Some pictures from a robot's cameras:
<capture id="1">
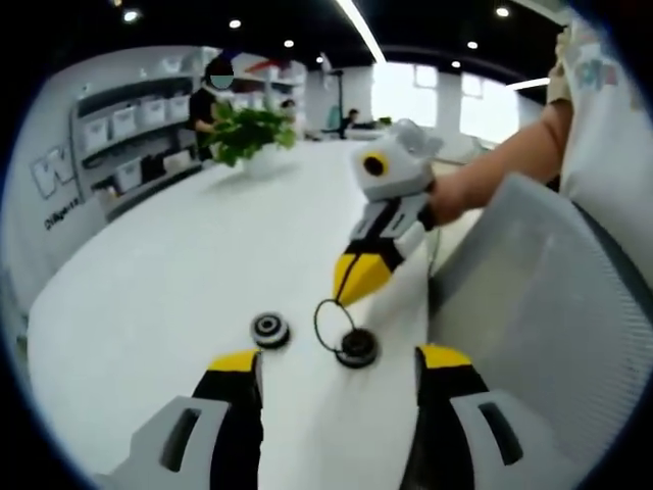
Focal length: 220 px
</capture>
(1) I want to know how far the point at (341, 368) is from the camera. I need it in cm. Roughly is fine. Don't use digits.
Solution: Nineteen centimetres.
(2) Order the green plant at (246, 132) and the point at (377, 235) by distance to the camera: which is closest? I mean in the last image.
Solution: The point at (377, 235).
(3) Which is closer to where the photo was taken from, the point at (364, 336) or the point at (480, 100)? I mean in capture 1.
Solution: The point at (364, 336).
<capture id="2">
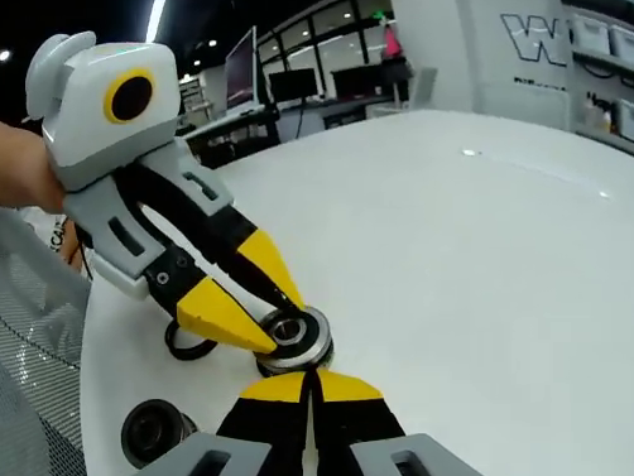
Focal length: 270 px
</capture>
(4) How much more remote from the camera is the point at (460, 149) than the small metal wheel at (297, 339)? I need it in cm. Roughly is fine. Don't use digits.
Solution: Twenty-eight centimetres.
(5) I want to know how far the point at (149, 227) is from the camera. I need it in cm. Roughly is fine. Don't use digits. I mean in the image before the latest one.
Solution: Forty-nine centimetres.
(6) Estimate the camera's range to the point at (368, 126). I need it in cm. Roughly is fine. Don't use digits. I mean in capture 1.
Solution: Three hundred forty centimetres.
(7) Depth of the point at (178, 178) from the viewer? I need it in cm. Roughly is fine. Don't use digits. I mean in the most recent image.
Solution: Thirteen centimetres.
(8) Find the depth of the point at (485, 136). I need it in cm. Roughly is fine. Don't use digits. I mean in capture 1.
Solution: Three hundred sixty-six centimetres.
